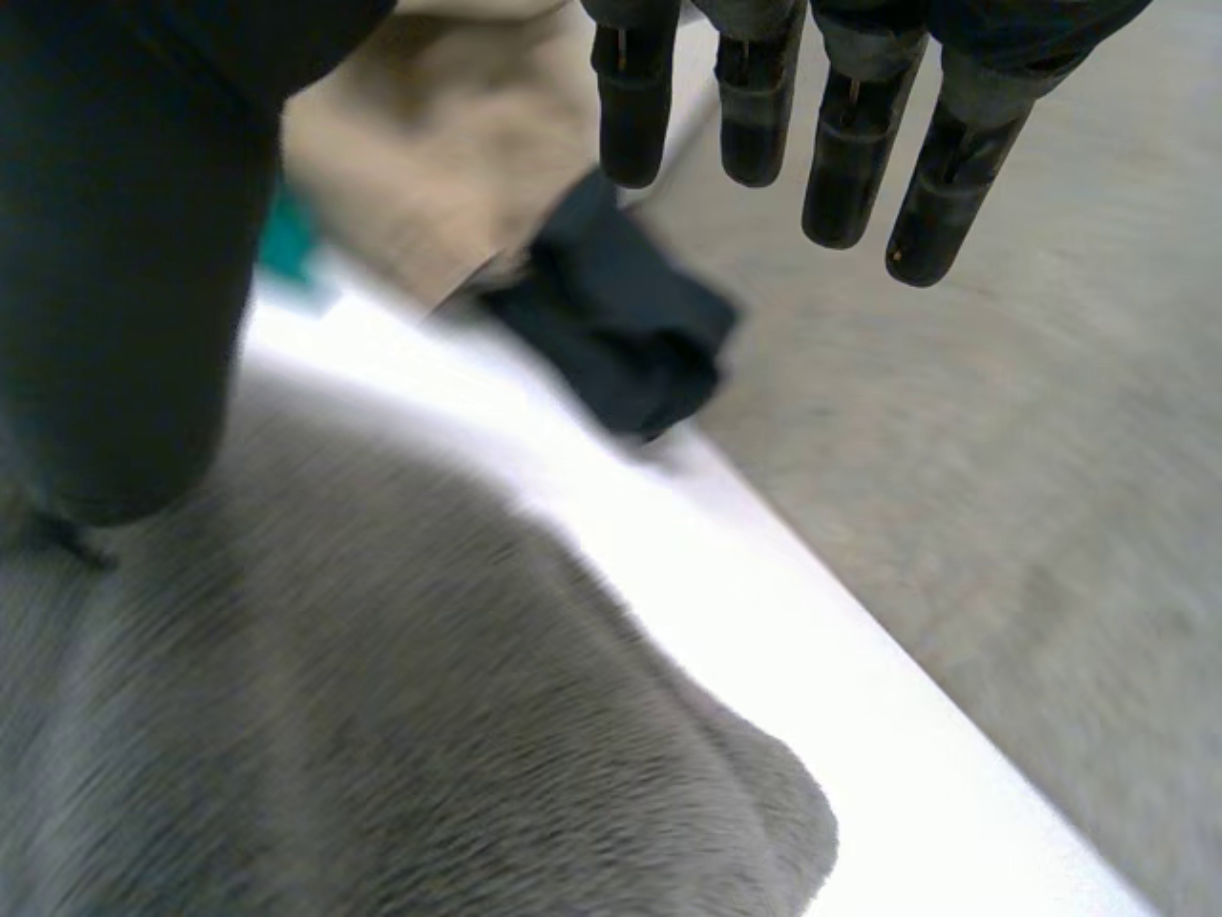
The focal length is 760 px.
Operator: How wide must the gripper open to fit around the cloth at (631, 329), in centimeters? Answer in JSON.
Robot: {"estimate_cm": 17.2}
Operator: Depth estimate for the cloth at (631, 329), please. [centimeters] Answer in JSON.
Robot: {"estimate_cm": 56.4}
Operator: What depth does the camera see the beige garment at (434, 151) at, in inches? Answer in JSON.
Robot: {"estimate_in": 22.7}
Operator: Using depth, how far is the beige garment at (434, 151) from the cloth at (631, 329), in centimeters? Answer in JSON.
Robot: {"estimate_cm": 20.5}
